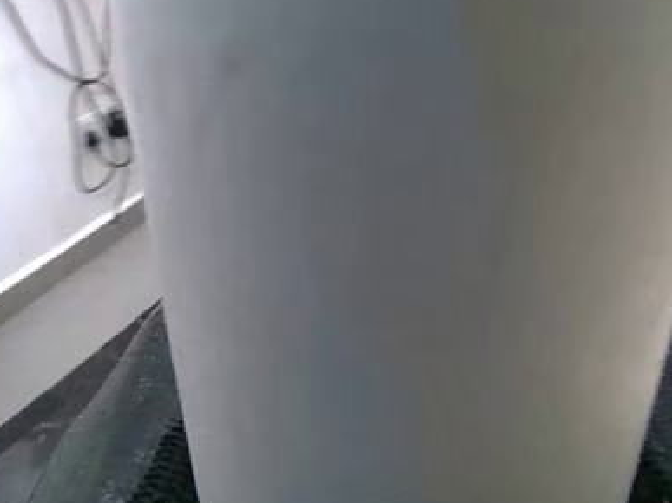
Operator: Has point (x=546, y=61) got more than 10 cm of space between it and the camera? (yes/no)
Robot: No.
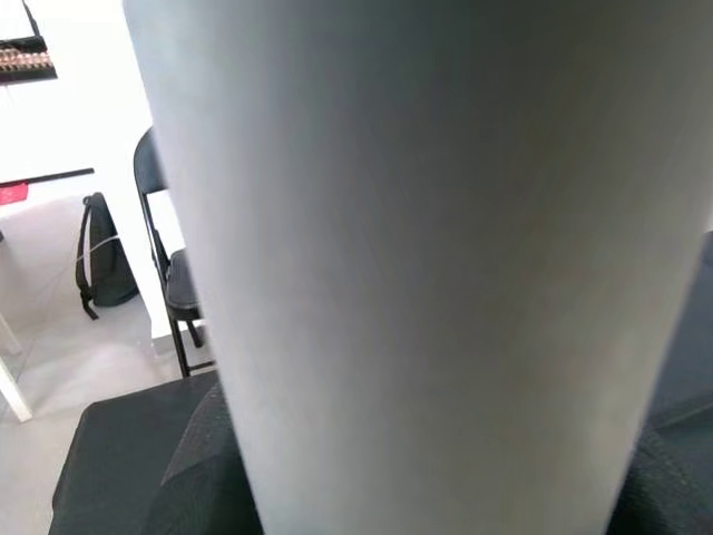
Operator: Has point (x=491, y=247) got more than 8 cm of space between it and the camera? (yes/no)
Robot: No.
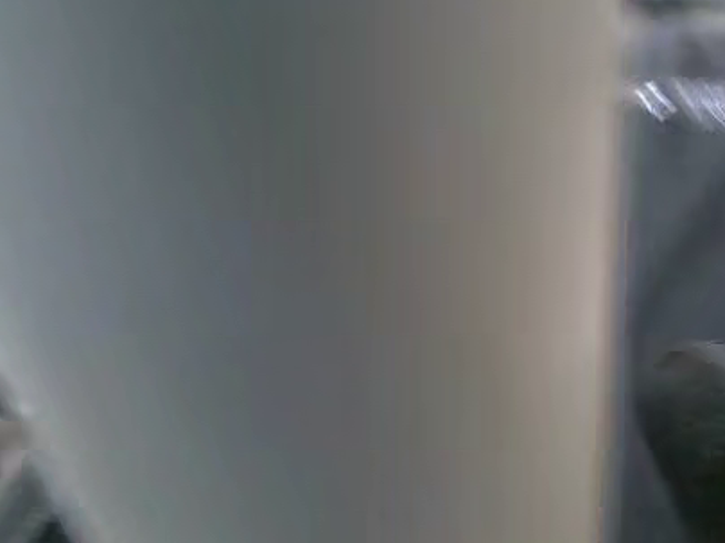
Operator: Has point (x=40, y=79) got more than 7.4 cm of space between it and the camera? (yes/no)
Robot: No.
